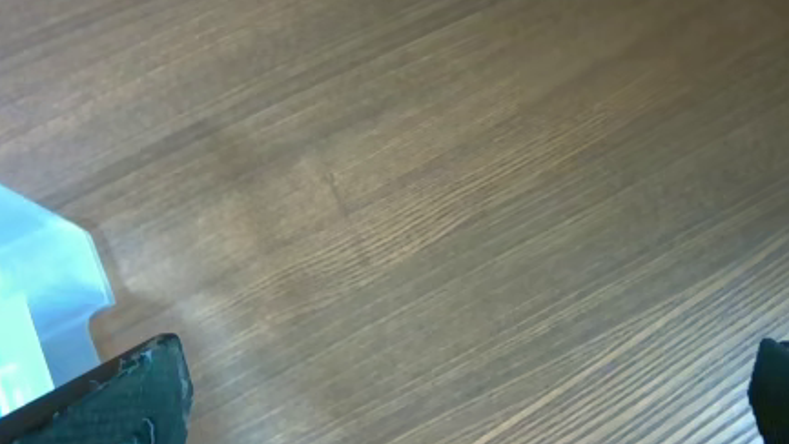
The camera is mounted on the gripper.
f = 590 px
Distance from the claw tips to the container at (19, 315) is estimated at 26.6 cm.
